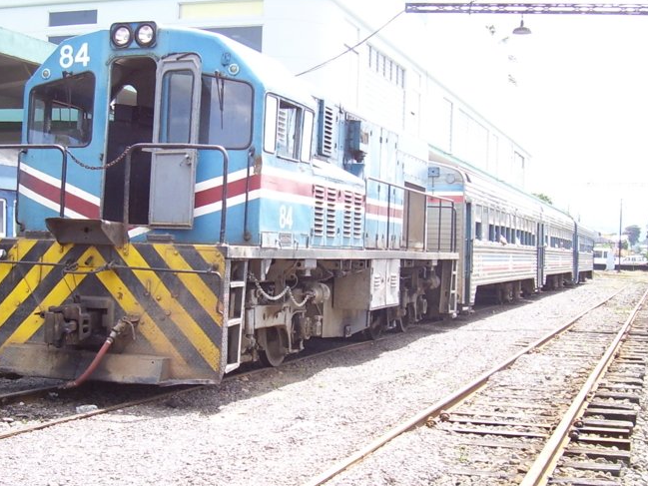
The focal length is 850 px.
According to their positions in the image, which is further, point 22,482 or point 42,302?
point 42,302

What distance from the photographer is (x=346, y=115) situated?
35.2 feet

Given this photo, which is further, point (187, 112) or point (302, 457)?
point (187, 112)

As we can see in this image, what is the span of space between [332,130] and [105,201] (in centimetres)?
312

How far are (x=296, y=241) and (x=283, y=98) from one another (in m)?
1.45

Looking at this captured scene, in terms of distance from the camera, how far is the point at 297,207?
28.2 feet

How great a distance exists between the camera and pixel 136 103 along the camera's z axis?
7985 millimetres

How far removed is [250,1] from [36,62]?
1654 cm

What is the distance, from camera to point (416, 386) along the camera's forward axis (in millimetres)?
8692

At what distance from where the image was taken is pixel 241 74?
7.59 m

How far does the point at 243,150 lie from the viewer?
7.52 metres

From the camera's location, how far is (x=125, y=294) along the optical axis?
722cm

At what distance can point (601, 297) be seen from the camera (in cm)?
2819

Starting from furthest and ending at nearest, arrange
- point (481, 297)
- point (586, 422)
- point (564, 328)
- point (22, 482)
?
point (481, 297) > point (564, 328) > point (586, 422) > point (22, 482)

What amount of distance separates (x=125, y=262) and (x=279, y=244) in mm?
1599

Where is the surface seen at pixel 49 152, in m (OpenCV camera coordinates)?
(-2.64, -0.87, 8.01)

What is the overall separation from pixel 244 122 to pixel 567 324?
35.1 feet

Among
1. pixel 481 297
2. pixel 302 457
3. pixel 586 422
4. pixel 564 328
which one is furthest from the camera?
pixel 481 297

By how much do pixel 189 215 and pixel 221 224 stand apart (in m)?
0.51

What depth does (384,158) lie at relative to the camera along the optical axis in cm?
1257

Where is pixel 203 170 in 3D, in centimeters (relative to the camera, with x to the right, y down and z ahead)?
(-110, -66, 766)

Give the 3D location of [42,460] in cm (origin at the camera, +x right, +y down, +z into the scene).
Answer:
(-176, 137, 521)

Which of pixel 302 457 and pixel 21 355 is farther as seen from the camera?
pixel 21 355
